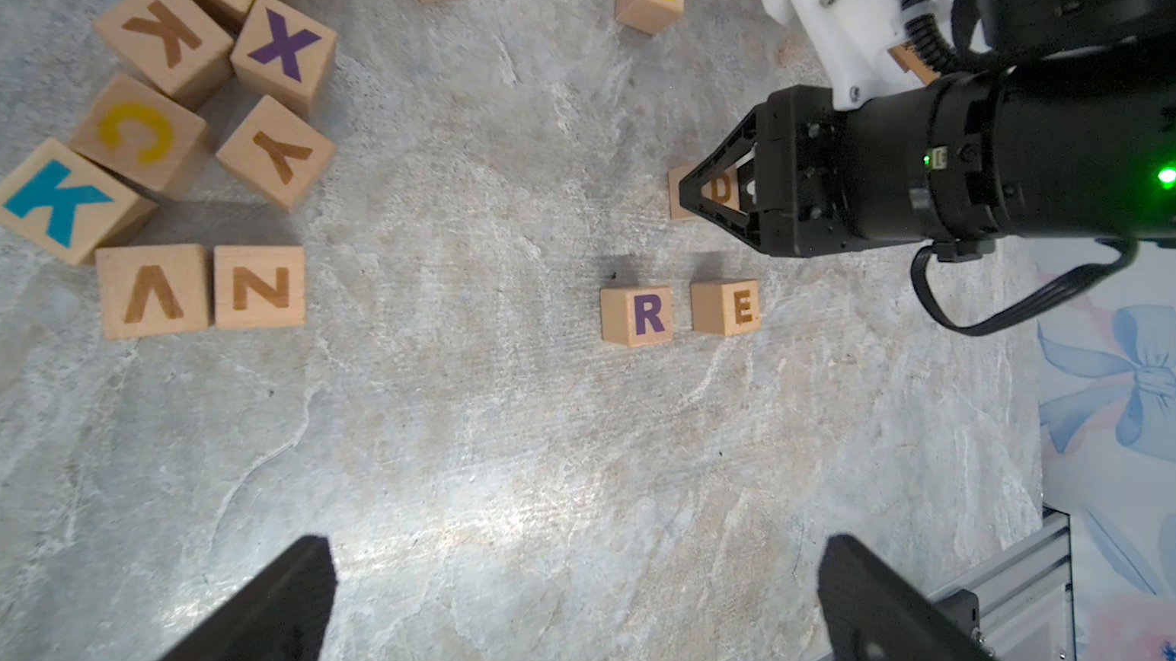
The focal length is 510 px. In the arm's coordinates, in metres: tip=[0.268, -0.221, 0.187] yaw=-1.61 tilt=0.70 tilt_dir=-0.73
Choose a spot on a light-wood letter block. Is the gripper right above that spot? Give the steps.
Light-wood letter block: pixel (257, 273)
Spot straight below the gripper: (411, 393)
Offset right in the image: about -0.062 m
Offset up in the image: about 0.053 m
Image right, in the arm's axes = (cos(yaw), sin(yaw)) = (cos(-1.61), sin(-1.61)) = (-0.039, -0.999)
Image up, in the arm's axes = (-sin(yaw), cos(yaw)) = (0.999, -0.039)
Move = offset right * image right + offset up * image up = -0.062 * (-0.039, -0.999) + 0.053 * (0.999, -0.039) = (0.055, 0.060) m
Target = tip + move = (0.268, -0.221) + (0.055, 0.060) = (0.323, -0.161) m
Length of the move = sqrt(0.055^2 + 0.060^2) = 0.081 m
Lined up (within 0.02 m)? 0.081 >= 0.02, so no
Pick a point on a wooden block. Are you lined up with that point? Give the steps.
Wooden block: pixel (59, 201)
Spot straight below the gripper: (411, 393)
Offset right in the image: about -0.118 m
Offset up in the image: about 0.075 m
Image right, in the arm's axes = (cos(yaw), sin(yaw)) = (cos(-1.61), sin(-1.61)) = (-0.039, -0.999)
Image up, in the arm's axes = (-sin(yaw), cos(yaw)) = (0.999, -0.039)
Move = offset right * image right + offset up * image up = -0.118 * (-0.039, -0.999) + 0.075 * (0.999, -0.039) = (0.080, 0.115) m
Target = tip + move = (0.268, -0.221) + (0.080, 0.115) = (0.348, -0.106) m
Length of the move = sqrt(0.080^2 + 0.115^2) = 0.140 m
Lined up (within 0.02 m)? 0.140 >= 0.02, so no
